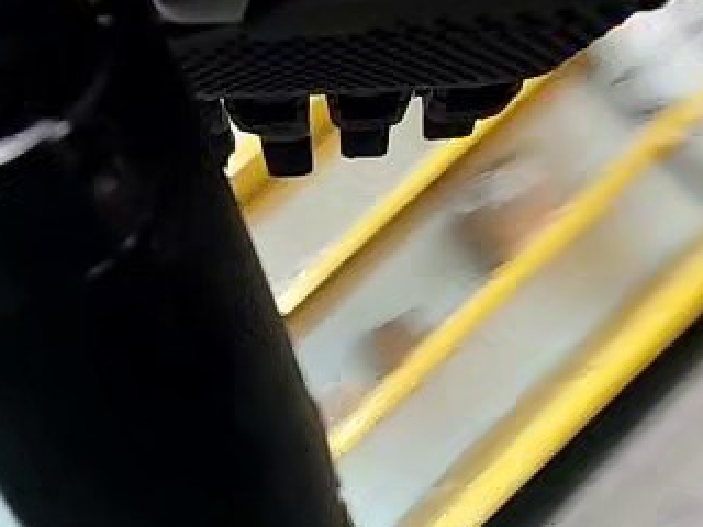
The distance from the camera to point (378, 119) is 12 cm.
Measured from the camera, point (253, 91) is 7 cm away.
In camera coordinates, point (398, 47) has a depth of 7 cm.
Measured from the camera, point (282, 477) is 6 cm away.
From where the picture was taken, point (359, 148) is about 13 cm away.
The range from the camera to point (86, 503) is 5 cm.
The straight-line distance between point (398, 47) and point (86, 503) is 5 cm.
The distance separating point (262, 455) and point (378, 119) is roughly 8 cm.
